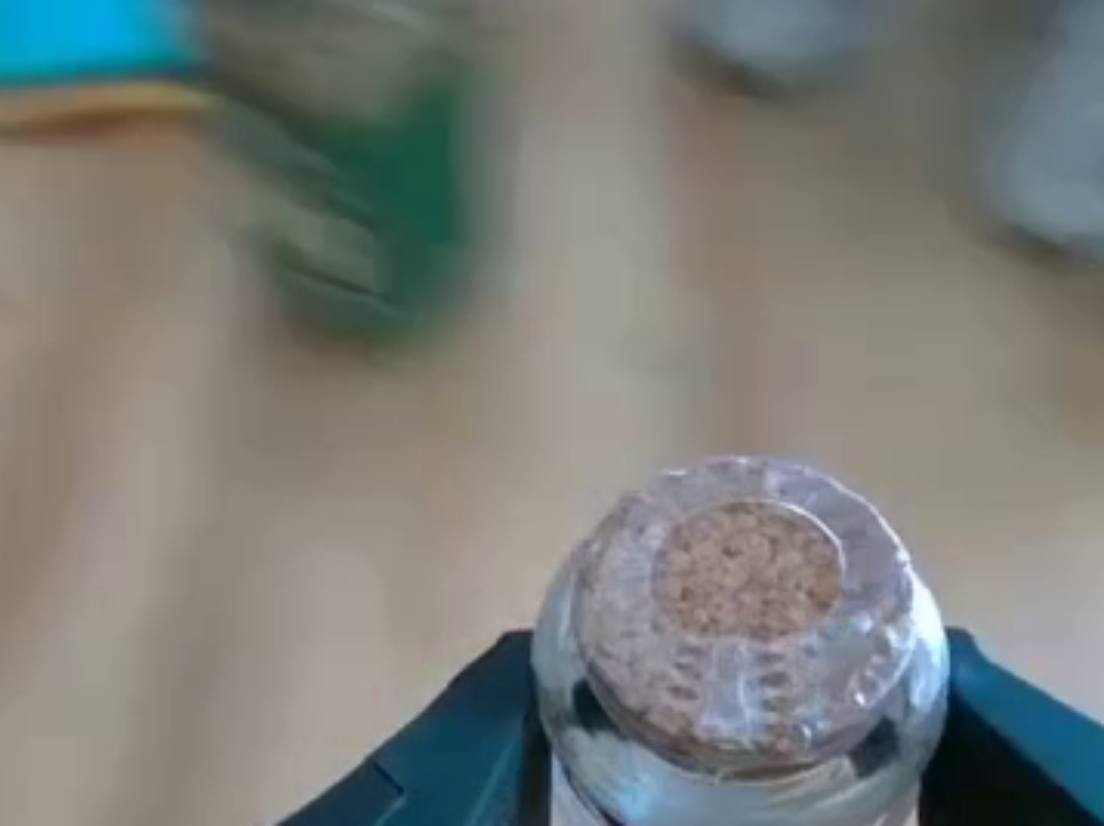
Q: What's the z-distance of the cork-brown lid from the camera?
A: around 3.5 inches
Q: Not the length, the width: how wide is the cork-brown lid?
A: around 1.1 inches
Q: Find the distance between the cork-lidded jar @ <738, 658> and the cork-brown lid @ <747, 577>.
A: around 0.3 inches
